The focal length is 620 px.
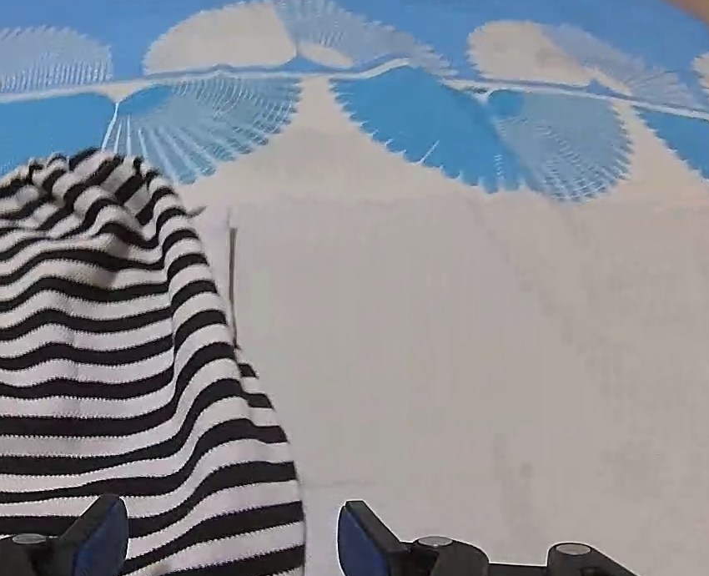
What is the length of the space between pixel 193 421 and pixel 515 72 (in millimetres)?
459

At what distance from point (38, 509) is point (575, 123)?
0.483 m

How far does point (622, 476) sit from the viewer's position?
27.2 centimetres

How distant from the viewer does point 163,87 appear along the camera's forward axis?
45.3 cm

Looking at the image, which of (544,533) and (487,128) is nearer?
(544,533)

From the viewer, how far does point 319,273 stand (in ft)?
1.093

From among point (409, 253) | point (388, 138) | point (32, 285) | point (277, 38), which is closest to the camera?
point (32, 285)

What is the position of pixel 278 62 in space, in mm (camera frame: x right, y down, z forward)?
(-57, -188, 493)

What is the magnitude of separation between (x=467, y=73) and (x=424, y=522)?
1.316 ft

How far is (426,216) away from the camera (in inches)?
14.88

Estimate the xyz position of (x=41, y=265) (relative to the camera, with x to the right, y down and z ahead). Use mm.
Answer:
(-137, -12, 251)

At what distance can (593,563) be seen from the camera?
0.281 ft

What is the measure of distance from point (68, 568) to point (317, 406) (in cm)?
19.6

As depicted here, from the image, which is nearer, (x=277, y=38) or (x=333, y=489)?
(x=333, y=489)

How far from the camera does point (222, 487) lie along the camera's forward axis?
198mm

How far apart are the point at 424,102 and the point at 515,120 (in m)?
0.074

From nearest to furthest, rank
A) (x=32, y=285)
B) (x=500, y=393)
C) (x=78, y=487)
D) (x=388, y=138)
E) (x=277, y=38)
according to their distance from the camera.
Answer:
(x=78, y=487) → (x=32, y=285) → (x=500, y=393) → (x=388, y=138) → (x=277, y=38)

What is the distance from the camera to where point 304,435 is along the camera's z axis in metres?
0.265

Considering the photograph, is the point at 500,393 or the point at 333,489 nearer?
the point at 333,489

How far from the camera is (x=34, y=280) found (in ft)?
0.807

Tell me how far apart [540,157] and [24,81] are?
416 mm

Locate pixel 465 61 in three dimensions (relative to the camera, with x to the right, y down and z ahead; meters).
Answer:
(0.106, -0.206, 0.539)

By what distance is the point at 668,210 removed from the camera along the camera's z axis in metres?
0.432
